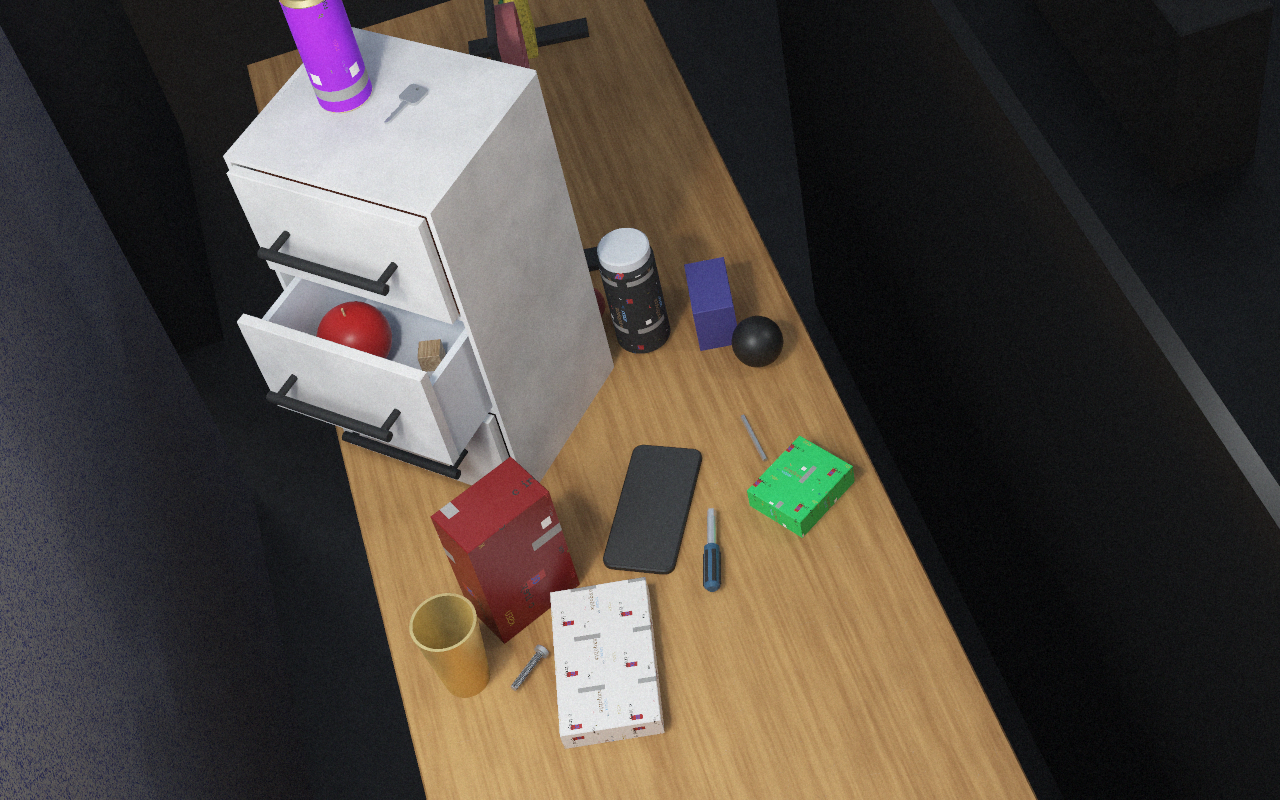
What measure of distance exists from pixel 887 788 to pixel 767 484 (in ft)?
1.153

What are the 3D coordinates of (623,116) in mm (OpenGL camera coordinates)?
(-21, 357, -2347)

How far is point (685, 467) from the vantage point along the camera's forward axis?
1.972 m

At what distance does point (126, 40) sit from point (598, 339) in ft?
5.838

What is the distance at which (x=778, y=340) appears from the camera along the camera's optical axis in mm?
2021

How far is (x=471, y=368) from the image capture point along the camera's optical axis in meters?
1.822

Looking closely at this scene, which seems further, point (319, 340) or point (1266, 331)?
point (1266, 331)

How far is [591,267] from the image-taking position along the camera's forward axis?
217.9 cm

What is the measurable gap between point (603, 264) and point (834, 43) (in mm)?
639

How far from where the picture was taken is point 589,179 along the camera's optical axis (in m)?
2.285

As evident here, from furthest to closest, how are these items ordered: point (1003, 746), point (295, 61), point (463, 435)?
point (295, 61), point (463, 435), point (1003, 746)

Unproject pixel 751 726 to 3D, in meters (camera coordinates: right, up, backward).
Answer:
(0.106, -0.311, -1.775)

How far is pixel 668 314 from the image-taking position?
2124 millimetres

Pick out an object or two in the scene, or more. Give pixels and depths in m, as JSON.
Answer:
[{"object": "block", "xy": [430, 354], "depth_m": 1.905}, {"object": "box", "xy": [801, 486], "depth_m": 1.907}]

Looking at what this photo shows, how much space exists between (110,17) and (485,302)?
1.843 metres

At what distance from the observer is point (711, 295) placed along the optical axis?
2.045m

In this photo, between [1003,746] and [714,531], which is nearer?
[1003,746]

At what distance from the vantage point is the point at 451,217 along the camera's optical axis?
1691 millimetres
